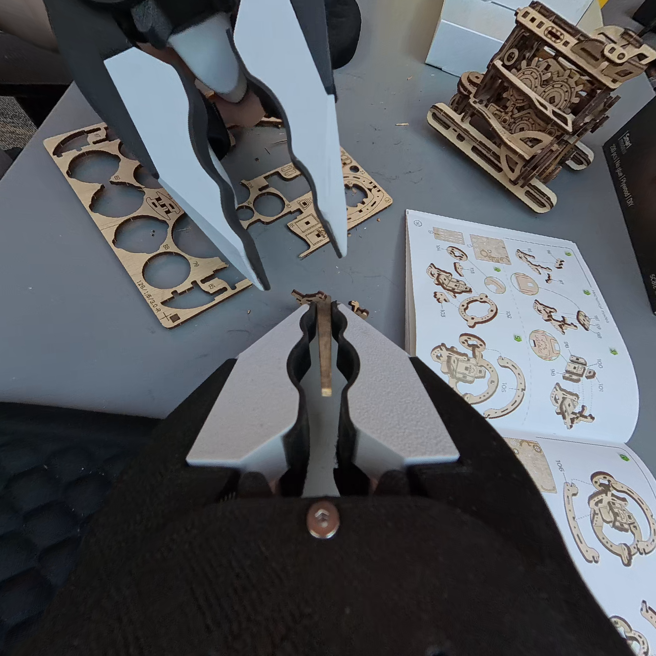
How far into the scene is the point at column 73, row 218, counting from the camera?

About 17.4 cm from the camera.

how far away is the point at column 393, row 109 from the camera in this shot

Roughly 25.5 cm from the viewpoint.

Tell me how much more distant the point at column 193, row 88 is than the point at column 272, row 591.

The gap is 6.9 cm.

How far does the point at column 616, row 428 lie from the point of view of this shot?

16.6 cm or so.

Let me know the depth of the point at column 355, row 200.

21.0 cm.

